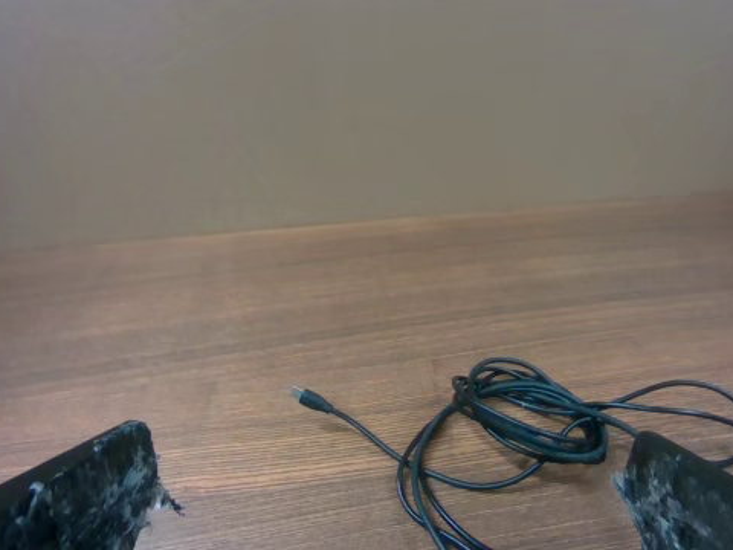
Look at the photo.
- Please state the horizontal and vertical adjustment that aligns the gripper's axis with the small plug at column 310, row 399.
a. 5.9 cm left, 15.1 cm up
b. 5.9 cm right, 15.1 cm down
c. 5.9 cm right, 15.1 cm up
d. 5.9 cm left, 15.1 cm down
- d.
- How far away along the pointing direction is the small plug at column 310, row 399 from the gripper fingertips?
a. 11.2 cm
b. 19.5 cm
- b.
